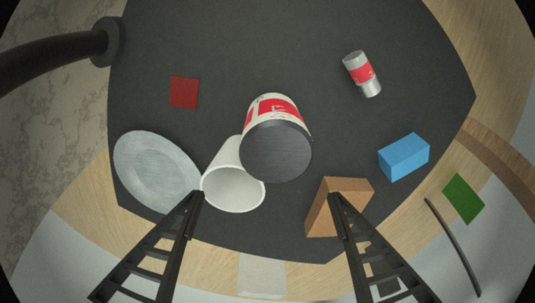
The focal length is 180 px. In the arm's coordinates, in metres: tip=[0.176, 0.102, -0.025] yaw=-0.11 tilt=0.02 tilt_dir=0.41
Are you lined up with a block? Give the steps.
Block: at (403, 156)
Spot straight below the gripper: (265, 134)
Offset right in the picture ~ 0.242 m
Offset up in the picture ~ -0.068 m
Picture right, in the arm's axes = (cos(yaw), sin(yaw)) = (cos(-0.11), sin(-0.11)) = (0.994, -0.110)
Picture up, in the arm's axes = (-sin(yaw), cos(yaw)) = (0.110, 0.994)
Move = offset right * picture right + offset up * picture up = 0.242 * (0.994, -0.110) + (-0.068) * (0.110, 0.994) = (0.233, -0.094) m
Target = tip + move = (0.176, 0.102) + (0.233, -0.094) = (0.409, 0.008) m
Length of the move = sqrt(0.233**2 + (-0.094)**2) = 0.251 m
Lined up (within 0.02 m)? 0.251 >= 0.02, so no
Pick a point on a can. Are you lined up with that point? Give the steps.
Can: at (275, 141)
Spot straight below the gripper: (265, 134)
Offset right in the picture ~ 0.009 m
Offset up in the picture ~ -0.007 m
Picture right, in the arm's axes = (cos(yaw), sin(yaw)) = (cos(-0.11), sin(-0.11)) = (0.994, -0.110)
Picture up, in the arm's axes = (-sin(yaw), cos(yaw)) = (0.110, 0.994)
Move = offset right * picture right + offset up * picture up = 0.009 * (0.994, -0.110) + (-0.007) * (0.110, 0.994) = (0.008, -0.008) m
Target = tip + move = (0.176, 0.102) + (0.008, -0.008) = (0.184, 0.094) m
Length of the move = sqrt(0.008**2 + (-0.008)**2) = 0.011 m
Lined up (within 0.02 m)? 0.011 < 0.02, so yes
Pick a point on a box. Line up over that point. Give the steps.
Box: at (320, 207)
Spot straight below the gripper: (265, 134)
Offset right in the picture ~ 0.105 m
Offset up in the picture ~ -0.190 m
Picture right, in the arm's axes = (cos(yaw), sin(yaw)) = (cos(-0.11), sin(-0.11)) = (0.994, -0.110)
Picture up, in the arm's axes = (-sin(yaw), cos(yaw)) = (0.110, 0.994)
Move = offset right * picture right + offset up * picture up = 0.105 * (0.994, -0.110) + (-0.190) * (0.110, 0.994) = (0.083, -0.200) m
Target = tip + move = (0.176, 0.102) + (0.083, -0.200) = (0.259, -0.098) m
Length of the move = sqrt(0.083**2 + (-0.200)**2) = 0.217 m
Lined up to begin with (within 0.02 m)? 0.217 >= 0.02, so no
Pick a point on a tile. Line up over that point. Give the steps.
Tile: at (183, 92)
Spot straight below the gripper: (265, 134)
Offset right in the picture ~ -0.122 m
Offset up in the picture ~ 0.017 m
Picture right, in the arm's axes = (cos(yaw), sin(yaw)) = (cos(-0.11), sin(-0.11)) = (0.994, -0.110)
Picture up, in the arm's axes = (-sin(yaw), cos(yaw)) = (0.110, 0.994)
Move = offset right * picture right + offset up * picture up = -0.122 * (0.994, -0.110) + 0.017 * (0.110, 0.994) = (-0.119, 0.030) m
Target = tip + move = (0.176, 0.102) + (-0.119, 0.030) = (0.057, 0.132) m
Length of the move = sqrt((-0.119)**2 + 0.030**2) = 0.123 m
Lined up to begin with (within 0.02 m)? 0.123 >= 0.02, so no
